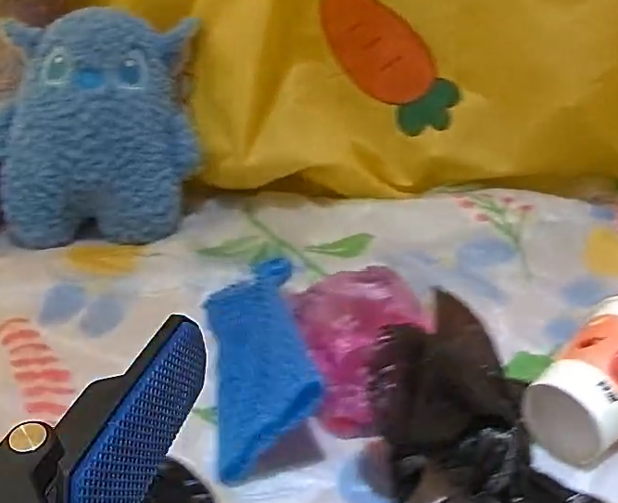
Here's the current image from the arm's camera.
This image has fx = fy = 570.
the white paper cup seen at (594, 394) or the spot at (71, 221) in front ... the white paper cup seen at (594, 394)
